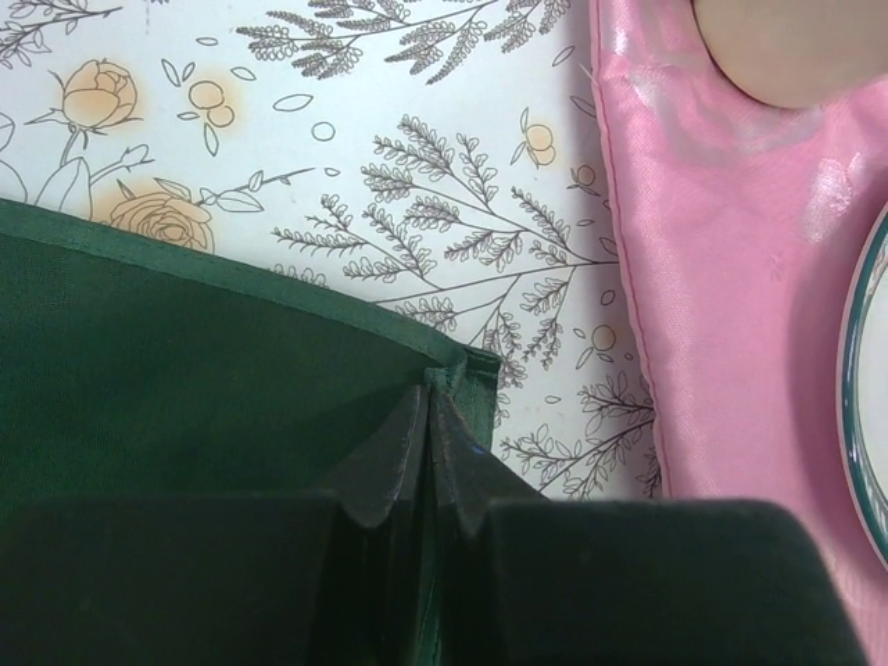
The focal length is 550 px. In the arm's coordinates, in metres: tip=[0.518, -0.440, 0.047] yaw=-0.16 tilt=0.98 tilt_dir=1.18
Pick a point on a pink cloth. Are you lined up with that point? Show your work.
Pink cloth: pixel (747, 201)
Spot straight below the gripper: (412, 400)
Error right in the image ≈ 0.112 m
Error up in the image ≈ 0.068 m
Image right, in the arm's axes = (cos(yaw), sin(yaw)) = (cos(-0.16), sin(-0.16)) = (0.987, -0.159)
Image up, in the arm's axes = (-sin(yaw), cos(yaw)) = (0.159, 0.987)
Move = error right * image right + error up * image up = 0.112 * (0.987, -0.159) + 0.068 * (0.159, 0.987) = (0.121, 0.049) m
Target = tip + move = (0.518, -0.440) + (0.121, 0.049) = (0.639, -0.391) m
Distance to move = sqrt(0.121^2 + 0.049^2) = 0.131 m
Lined up (within 0.02 m)? 0.131 >= 0.02, so no
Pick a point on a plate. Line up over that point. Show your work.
Plate: pixel (865, 332)
Spot straight below the gripper: (412, 400)
Error right in the image ≈ 0.171 m
Error up in the image ≈ 0.025 m
Image right, in the arm's axes = (cos(yaw), sin(yaw)) = (cos(-0.16), sin(-0.16)) = (0.987, -0.159)
Image up, in the arm's axes = (-sin(yaw), cos(yaw)) = (0.159, 0.987)
Move = error right * image right + error up * image up = 0.171 * (0.987, -0.159) + 0.025 * (0.159, 0.987) = (0.173, -0.003) m
Target = tip + move = (0.518, -0.440) + (0.173, -0.003) = (0.691, -0.443) m
Distance to move = sqrt(0.173^2 + (-0.003)^2) = 0.173 m
Lined up to begin with (within 0.02 m)? 0.173 >= 0.02, so no
